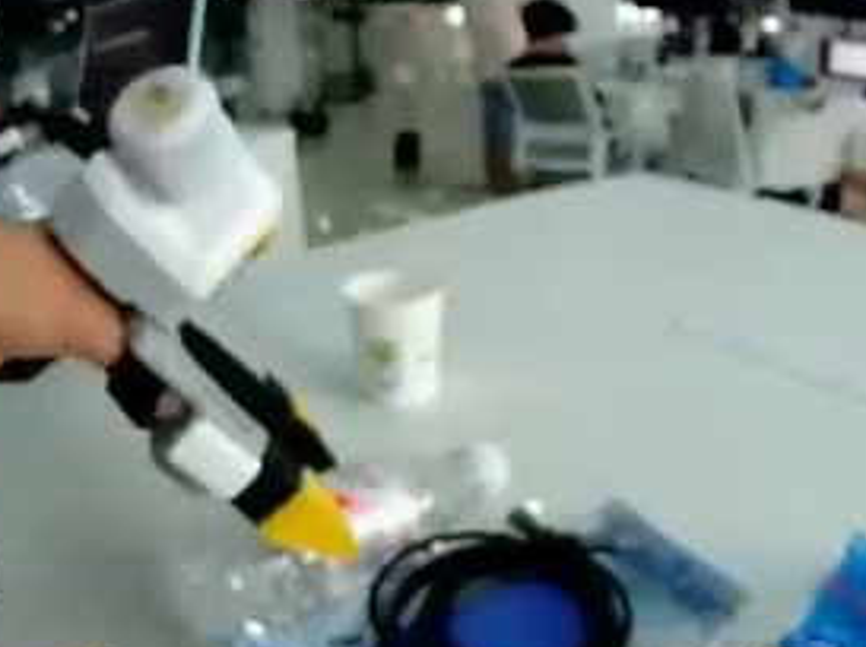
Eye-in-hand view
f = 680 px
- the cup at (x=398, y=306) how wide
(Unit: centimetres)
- 6 centimetres
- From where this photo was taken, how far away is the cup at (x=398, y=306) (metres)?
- 0.45 metres
